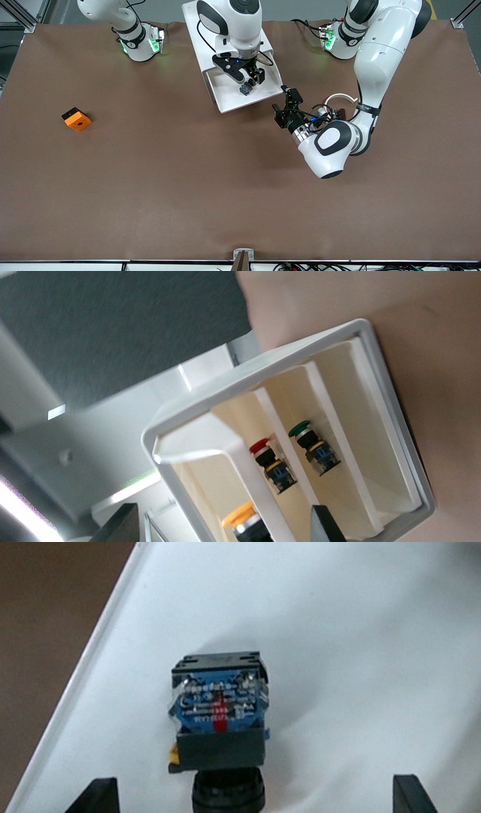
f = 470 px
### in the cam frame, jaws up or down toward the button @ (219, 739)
up

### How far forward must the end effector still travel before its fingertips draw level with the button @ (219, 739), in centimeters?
approximately 1.1 centimetres

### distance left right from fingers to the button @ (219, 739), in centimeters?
left by 1.4 centimetres

